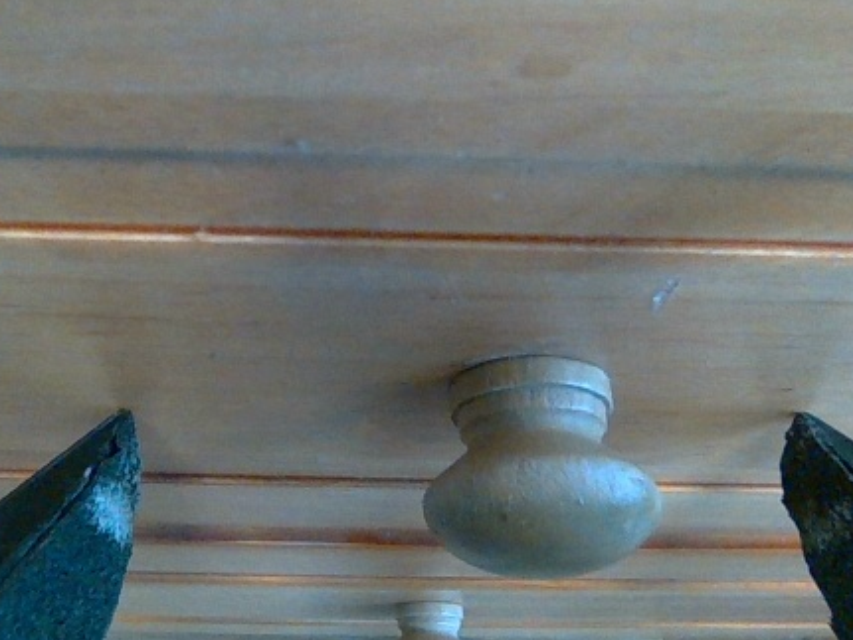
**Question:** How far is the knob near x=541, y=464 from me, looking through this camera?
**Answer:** 7.7 centimeters

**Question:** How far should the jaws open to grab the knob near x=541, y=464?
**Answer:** 1.9 centimeters

